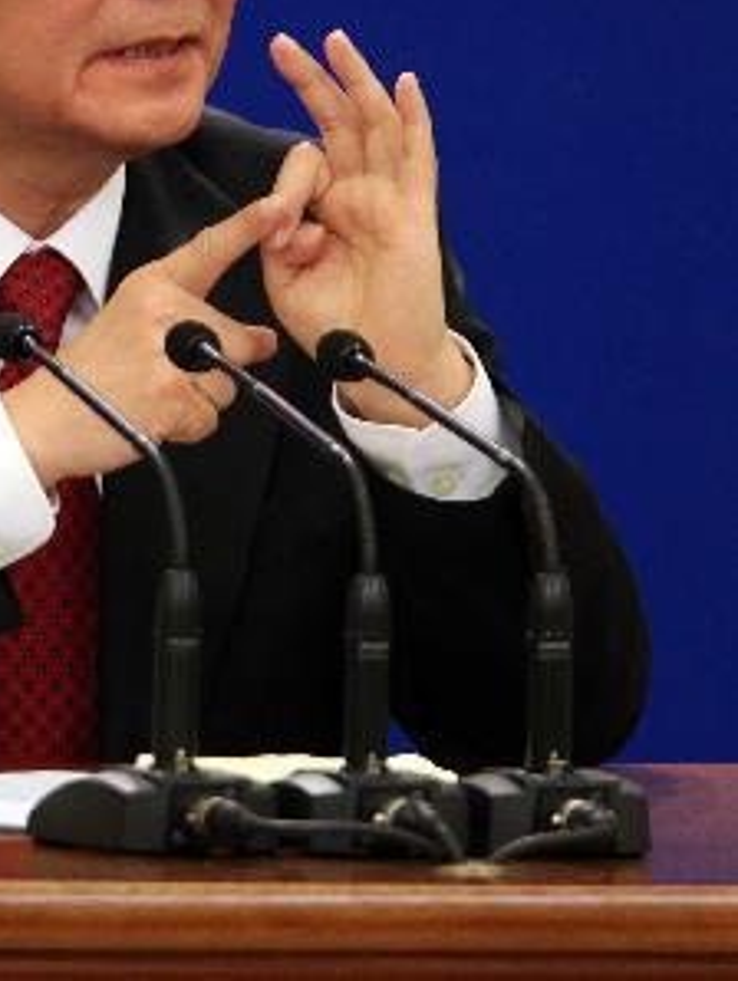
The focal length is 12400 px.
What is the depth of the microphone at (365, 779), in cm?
525.6
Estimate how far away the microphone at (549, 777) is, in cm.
526.6
